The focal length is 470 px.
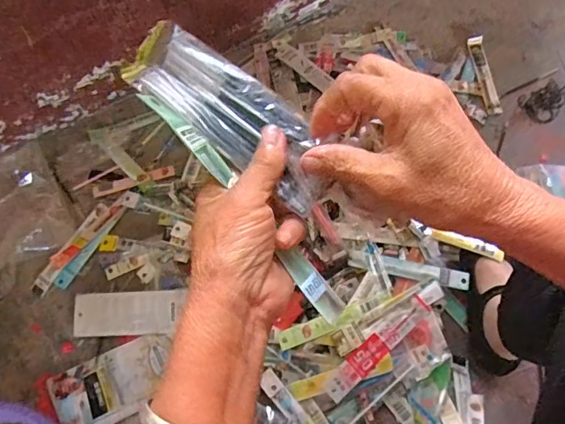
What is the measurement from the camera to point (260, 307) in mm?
257

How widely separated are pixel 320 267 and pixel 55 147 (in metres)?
0.53

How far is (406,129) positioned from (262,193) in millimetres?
84

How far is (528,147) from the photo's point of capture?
2.678ft

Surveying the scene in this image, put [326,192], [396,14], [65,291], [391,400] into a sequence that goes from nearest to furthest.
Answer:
[326,192] → [391,400] → [65,291] → [396,14]

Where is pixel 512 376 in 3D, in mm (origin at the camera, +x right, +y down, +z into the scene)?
(344, 245, 704)

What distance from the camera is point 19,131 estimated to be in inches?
32.77

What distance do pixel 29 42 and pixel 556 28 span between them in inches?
36.67

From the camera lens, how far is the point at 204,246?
10.00 inches

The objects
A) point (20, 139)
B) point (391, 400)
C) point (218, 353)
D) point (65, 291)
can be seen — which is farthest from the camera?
point (20, 139)

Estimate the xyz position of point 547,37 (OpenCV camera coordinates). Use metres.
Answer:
(0.506, -0.332, 0.900)

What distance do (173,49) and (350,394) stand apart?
0.54 meters

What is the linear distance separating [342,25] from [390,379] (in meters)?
0.68

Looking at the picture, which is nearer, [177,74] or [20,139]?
[177,74]

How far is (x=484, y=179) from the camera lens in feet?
0.78

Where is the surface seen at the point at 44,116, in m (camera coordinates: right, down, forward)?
(-0.418, -0.167, 0.828)

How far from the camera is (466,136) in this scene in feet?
0.79

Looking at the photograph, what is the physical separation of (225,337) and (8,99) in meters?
0.72

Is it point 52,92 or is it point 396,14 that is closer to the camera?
point 52,92

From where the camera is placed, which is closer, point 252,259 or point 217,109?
point 252,259

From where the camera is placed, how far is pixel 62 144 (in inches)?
33.57

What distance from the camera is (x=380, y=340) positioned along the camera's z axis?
0.67m

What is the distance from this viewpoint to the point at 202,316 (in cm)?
24.1
